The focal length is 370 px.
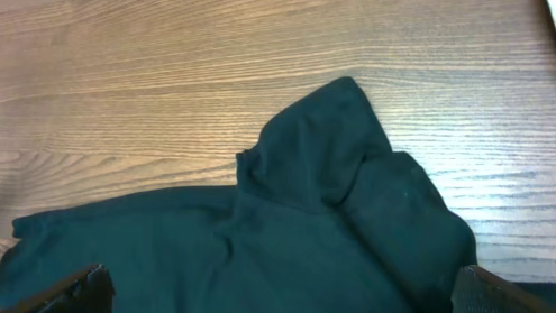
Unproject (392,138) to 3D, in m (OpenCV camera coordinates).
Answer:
(0.107, -0.017, 0.340)

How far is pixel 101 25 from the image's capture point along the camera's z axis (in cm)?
53.6

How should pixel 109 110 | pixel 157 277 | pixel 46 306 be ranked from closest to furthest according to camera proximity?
pixel 46 306 < pixel 157 277 < pixel 109 110

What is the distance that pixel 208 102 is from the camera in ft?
1.408

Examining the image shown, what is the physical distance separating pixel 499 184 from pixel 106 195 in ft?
1.400

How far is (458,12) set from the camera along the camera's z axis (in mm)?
343

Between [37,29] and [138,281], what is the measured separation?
0.464 meters

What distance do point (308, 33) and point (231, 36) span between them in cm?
9.8

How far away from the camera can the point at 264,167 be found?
37.9cm

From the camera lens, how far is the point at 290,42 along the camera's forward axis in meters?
0.406

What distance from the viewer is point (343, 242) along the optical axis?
33.3 centimetres

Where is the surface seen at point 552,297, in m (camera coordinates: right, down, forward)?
(0.195, 0.101, 0.256)

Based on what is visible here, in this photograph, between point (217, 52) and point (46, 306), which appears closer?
point (46, 306)

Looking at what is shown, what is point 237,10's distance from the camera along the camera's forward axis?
0.445m

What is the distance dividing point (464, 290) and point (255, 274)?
11.31 inches

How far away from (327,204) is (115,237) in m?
0.256

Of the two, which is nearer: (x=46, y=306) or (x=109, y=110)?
(x=46, y=306)

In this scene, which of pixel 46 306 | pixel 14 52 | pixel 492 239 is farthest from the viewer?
pixel 14 52

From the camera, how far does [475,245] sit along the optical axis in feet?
0.954

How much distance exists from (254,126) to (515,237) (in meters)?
0.260

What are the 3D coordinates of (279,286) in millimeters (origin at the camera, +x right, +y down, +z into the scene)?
(1, 123, 345)

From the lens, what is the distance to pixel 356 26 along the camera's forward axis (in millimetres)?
380

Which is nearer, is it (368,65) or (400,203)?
(400,203)
